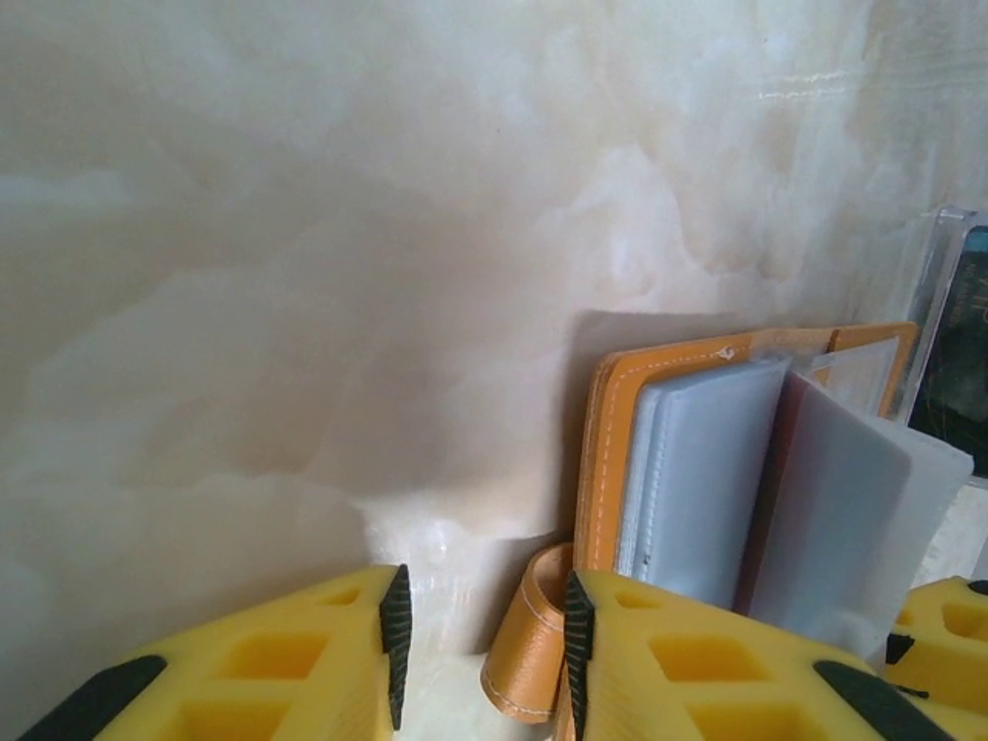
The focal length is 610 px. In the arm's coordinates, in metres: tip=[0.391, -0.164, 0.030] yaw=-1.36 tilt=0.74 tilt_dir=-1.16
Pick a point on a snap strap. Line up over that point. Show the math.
Snap strap: pixel (525, 649)
Spot straight below the gripper: (432, 556)
Gap right in the image ≈ 0.013 m
Gap up in the image ≈ -0.021 m
Image right, in the arm's axes = (cos(yaw), sin(yaw)) = (cos(-1.36), sin(-1.36)) = (0.209, -0.978)
Image up, in the arm's axes = (-sin(yaw), cos(yaw)) = (0.978, 0.209)
Move = gap right × image right + gap up × image up = 0.013 × (0.209, -0.978) + (-0.021) × (0.978, 0.209) = (-0.018, -0.017) m
Target = tip + move = (0.391, -0.164) + (-0.018, -0.017) = (0.373, -0.181) m
Length of the move = √((-0.018)² + (-0.017)²) = 0.025 m
Already lined up (within 0.02 m)? 0.025 ≥ 0.02, so no
